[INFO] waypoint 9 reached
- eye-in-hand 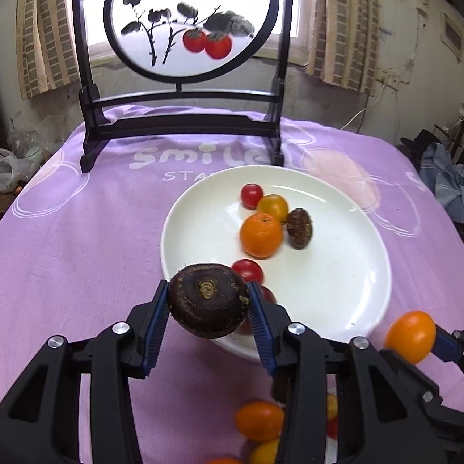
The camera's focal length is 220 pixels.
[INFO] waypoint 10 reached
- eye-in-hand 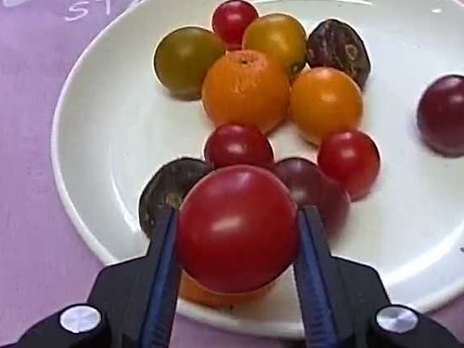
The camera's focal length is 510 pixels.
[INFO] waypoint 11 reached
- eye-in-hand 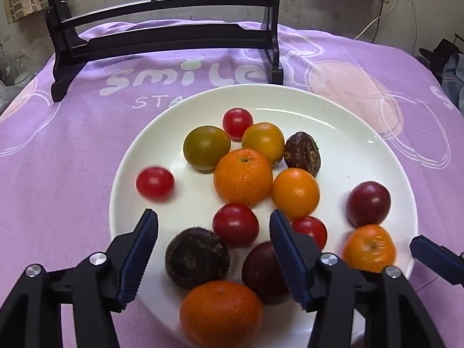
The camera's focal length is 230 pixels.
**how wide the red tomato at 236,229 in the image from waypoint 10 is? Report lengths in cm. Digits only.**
2.5

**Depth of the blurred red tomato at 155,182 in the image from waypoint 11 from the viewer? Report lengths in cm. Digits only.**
17.2

